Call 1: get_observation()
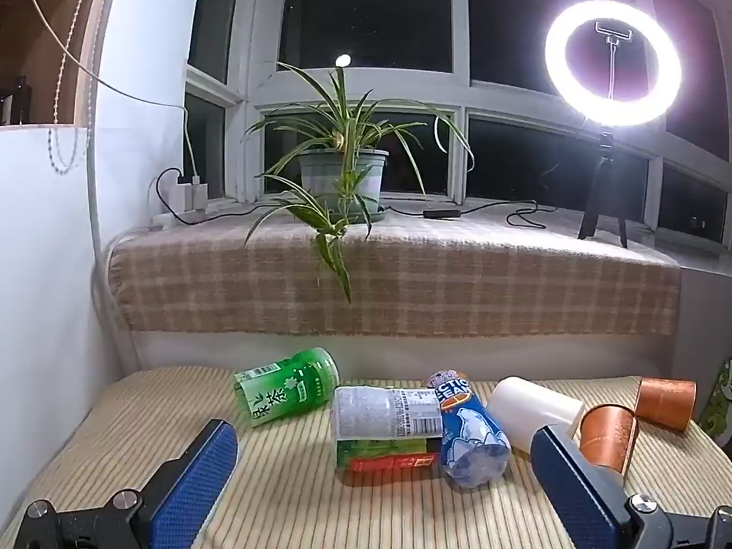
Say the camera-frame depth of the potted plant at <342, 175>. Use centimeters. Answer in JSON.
{"estimate_cm": 38.6}
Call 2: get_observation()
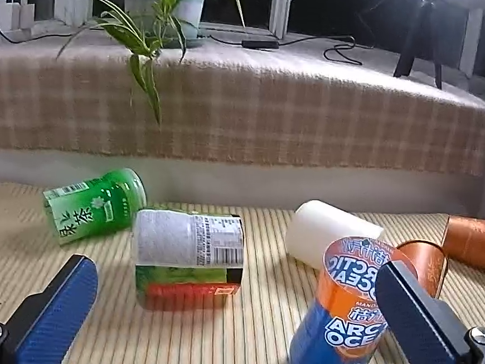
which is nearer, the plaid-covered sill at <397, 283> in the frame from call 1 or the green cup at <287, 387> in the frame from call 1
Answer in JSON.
{"estimate": "green cup"}
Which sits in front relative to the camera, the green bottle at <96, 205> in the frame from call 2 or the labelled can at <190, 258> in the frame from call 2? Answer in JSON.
{"estimate": "labelled can"}
